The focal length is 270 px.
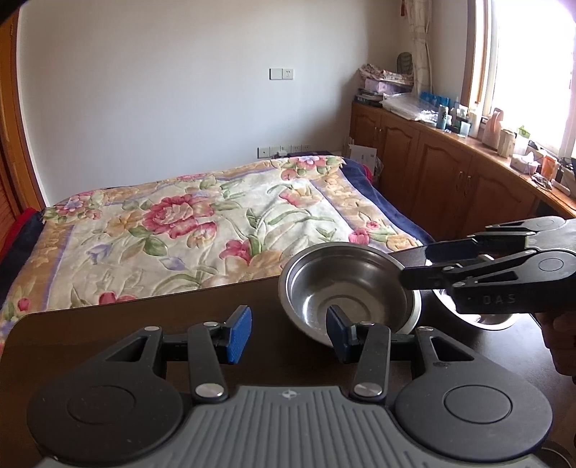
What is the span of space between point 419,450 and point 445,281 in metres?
0.153

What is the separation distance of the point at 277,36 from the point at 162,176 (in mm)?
1288

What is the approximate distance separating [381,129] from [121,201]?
5.309 feet

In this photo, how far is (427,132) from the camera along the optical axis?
1.267m

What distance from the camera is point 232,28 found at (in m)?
1.262

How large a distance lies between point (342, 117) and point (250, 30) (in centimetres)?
97.9

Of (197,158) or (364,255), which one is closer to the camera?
(364,255)

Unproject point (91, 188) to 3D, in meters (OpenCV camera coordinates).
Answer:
(-1.480, -0.464, 1.547)

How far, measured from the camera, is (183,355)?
87mm

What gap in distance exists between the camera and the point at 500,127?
96.5 centimetres

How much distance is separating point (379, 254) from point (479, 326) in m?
0.129

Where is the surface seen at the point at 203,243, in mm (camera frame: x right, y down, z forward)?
(-260, -21, 766)

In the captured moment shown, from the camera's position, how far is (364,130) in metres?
1.811

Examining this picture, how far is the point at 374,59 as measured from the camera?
1646 millimetres

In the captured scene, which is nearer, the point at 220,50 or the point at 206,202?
the point at 206,202

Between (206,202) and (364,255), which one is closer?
(364,255)

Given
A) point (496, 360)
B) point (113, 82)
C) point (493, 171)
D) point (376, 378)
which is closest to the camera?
point (376, 378)

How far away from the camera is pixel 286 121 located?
1803 mm

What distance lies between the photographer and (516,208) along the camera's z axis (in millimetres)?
853

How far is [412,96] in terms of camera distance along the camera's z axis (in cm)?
149.8

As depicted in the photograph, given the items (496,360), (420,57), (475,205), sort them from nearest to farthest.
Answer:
(496,360)
(475,205)
(420,57)

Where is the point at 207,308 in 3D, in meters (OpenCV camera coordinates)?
(-0.085, 0.058, 0.259)

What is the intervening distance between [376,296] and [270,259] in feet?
1.594
